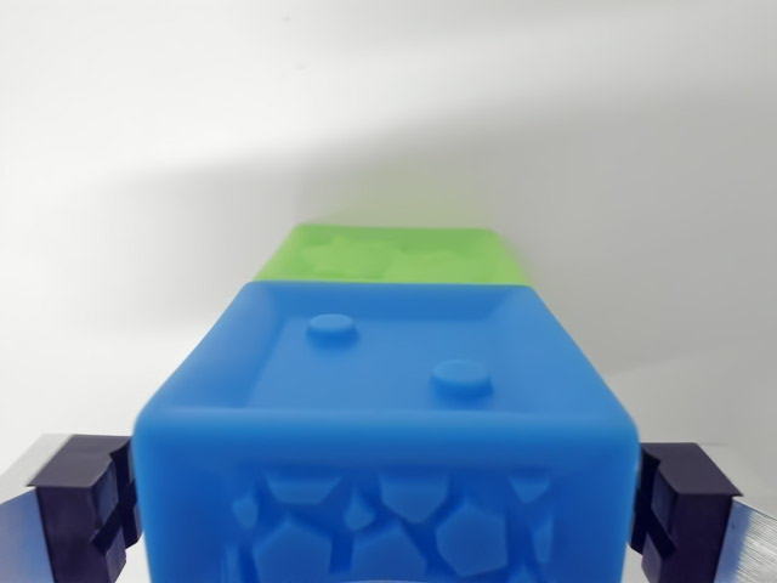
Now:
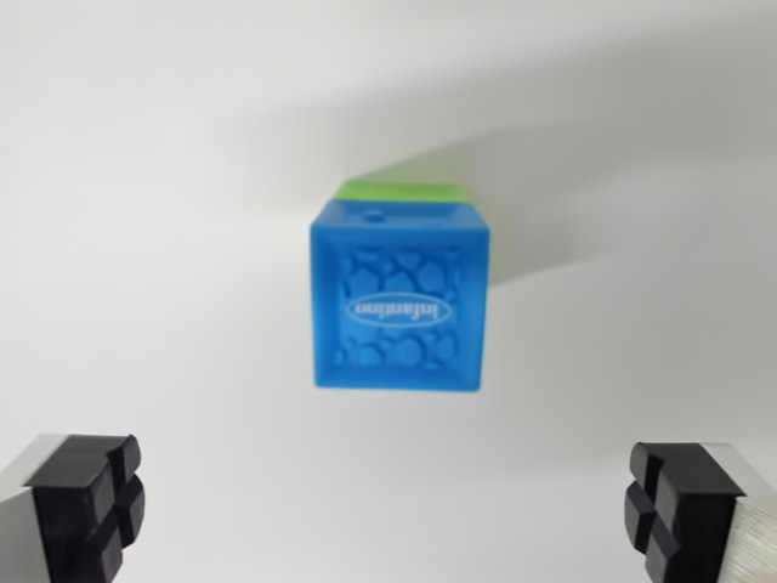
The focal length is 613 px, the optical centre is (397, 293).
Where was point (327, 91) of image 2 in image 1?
[266, 71]
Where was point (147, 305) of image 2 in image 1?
out of view
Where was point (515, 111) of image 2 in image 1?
[593, 107]
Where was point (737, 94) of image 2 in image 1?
out of view
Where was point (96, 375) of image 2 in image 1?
out of view
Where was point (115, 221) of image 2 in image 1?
out of view
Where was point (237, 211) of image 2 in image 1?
[120, 273]
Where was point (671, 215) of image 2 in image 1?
out of view
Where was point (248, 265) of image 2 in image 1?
[142, 359]
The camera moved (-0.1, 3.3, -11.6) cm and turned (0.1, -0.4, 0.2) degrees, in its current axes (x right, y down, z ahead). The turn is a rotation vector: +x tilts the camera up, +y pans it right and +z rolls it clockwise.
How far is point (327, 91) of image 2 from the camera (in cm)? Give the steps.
Match in image 1: (266, 71)
Lens distortion: small
Corrected for the turn = (266, 71) rotated by (-0.1, 0.4, -0.2) degrees = (270, 73)
Shift in x = 270 − 327 = -57 px
Pixels from centre = 270 − 397 = -127 px
Depth = (focal length × move right − pixels from centre × move ahead) ÷ shift = (613 × (-0.1) − (-127) × (-11.6)) ÷ (-57) = (-61.3 − 1473.2) ÷ (-57) = -1534.5 ÷ (-57) = 26.9 cm
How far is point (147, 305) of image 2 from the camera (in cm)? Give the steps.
Match in image 1: out of view, so can't triangulate
Depth ≈ 30.3 cm
